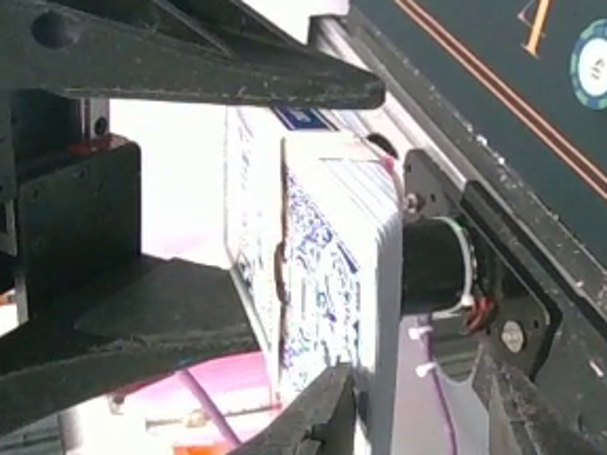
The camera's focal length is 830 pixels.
Is the camera closer to point column 218, row 420 than to point column 462, row 392? (Y/N) Y
Is the camera closer to point column 310, row 359 than to point column 468, row 270? (Y/N) Y
Is the camera closer to point column 443, row 319 than to point column 62, row 146? (Y/N) N
I'd like the distance from the camera to point column 462, row 367. (in millimeters) 582 millimeters
How far does point column 468, row 270 sit from point column 218, row 420? (in millimeters) 184 millimeters
Point column 310, row 359 and point column 462, row 392: distance? (in millimeters) 426 millimeters
